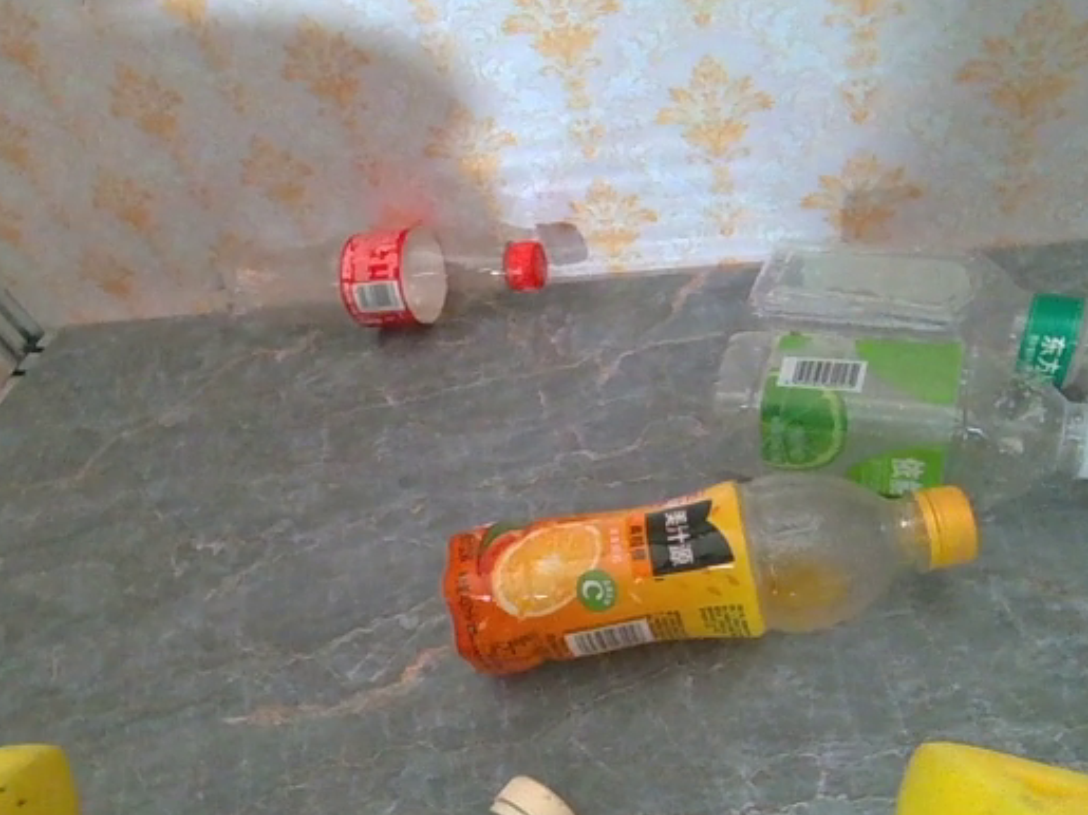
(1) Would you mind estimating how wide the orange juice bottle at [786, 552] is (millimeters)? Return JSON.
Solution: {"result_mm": 56}
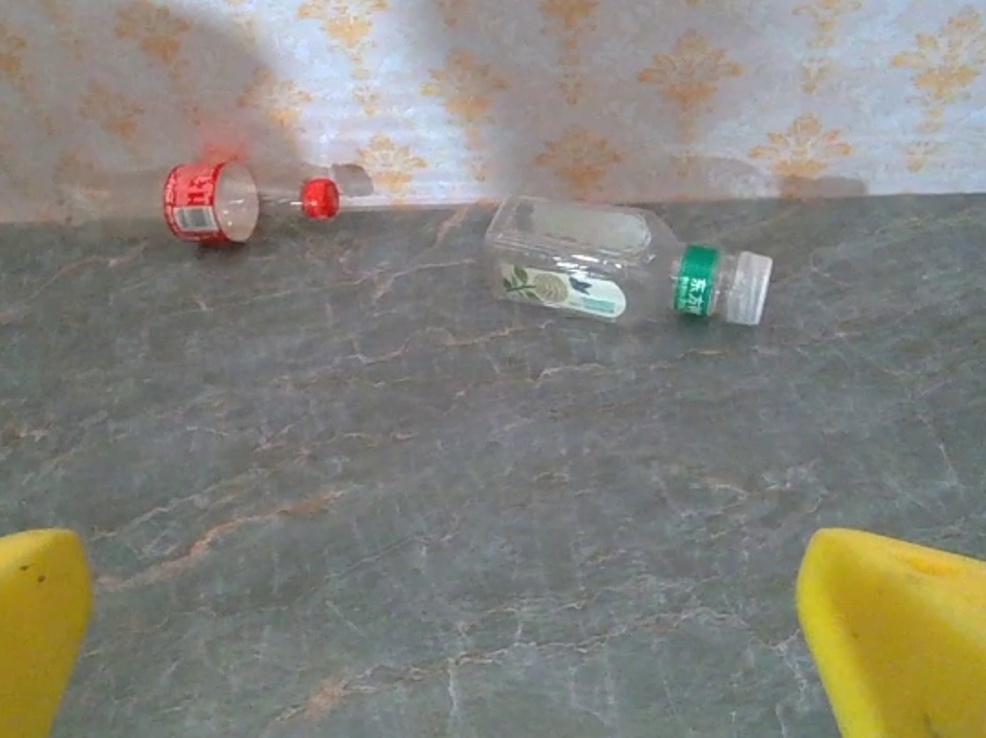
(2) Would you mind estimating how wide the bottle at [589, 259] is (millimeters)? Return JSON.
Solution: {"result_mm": 68}
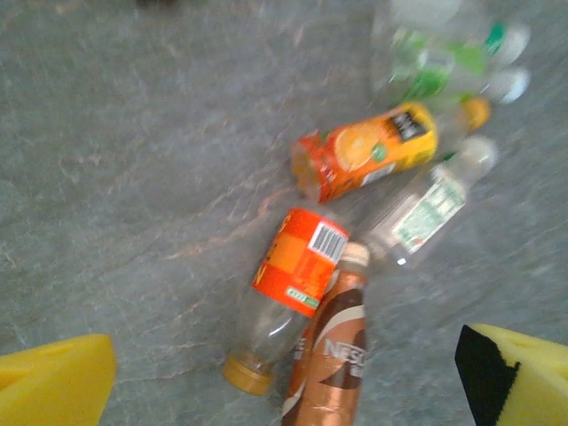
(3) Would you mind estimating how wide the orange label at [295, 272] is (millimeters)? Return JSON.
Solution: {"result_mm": 54}
